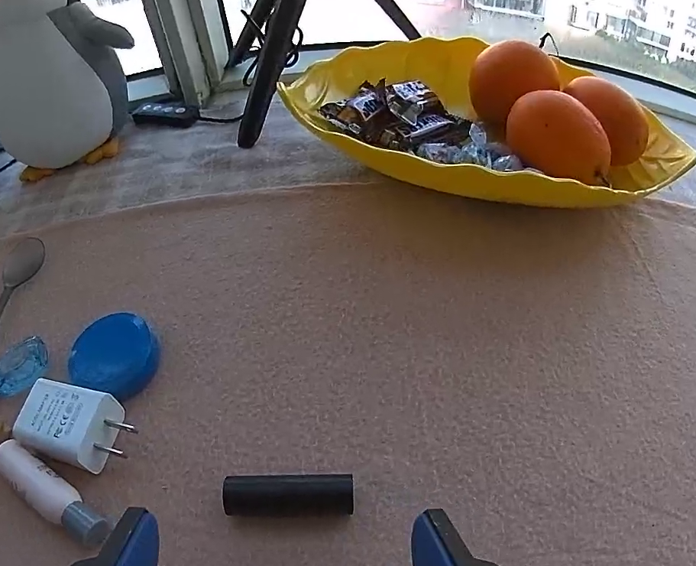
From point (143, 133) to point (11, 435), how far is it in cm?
29.2

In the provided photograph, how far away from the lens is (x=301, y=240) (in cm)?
27.7

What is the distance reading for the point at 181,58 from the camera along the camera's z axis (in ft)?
1.215

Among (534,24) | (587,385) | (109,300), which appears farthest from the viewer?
(534,24)

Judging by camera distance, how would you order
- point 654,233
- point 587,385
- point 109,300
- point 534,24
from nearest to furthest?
point 587,385 → point 109,300 → point 654,233 → point 534,24

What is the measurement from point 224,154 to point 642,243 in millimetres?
307

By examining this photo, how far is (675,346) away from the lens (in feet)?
0.744

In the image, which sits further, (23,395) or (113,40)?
(113,40)

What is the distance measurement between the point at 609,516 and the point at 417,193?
0.220 meters

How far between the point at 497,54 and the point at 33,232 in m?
0.375

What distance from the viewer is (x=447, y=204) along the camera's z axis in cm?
29.8

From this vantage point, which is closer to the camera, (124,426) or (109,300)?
(124,426)

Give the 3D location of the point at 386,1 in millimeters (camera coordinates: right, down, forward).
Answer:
(41, -245, 355)

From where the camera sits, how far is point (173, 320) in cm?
24.0

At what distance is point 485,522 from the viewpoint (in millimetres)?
169

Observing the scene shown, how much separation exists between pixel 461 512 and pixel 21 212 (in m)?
0.394

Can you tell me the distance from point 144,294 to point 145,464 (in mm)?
105

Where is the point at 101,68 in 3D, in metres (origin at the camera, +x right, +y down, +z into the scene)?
(-0.189, -0.189, 0.324)

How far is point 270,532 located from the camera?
16.7 cm

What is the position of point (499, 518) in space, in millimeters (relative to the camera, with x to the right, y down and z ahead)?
(65, 92, 170)

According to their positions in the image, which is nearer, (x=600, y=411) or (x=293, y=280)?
(x=600, y=411)

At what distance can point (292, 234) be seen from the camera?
0.280 meters

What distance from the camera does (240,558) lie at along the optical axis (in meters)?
0.160
